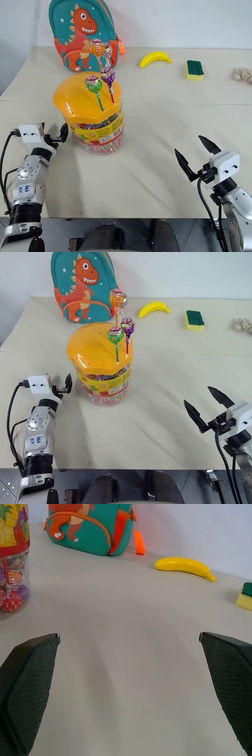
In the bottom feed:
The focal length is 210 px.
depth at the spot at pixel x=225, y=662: 8.1 cm.
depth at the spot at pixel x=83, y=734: 14.7 cm.
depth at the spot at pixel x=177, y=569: 55.3 cm.
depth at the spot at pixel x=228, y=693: 7.9 cm.
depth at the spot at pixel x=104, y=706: 17.2 cm.
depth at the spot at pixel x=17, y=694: 6.0 cm.
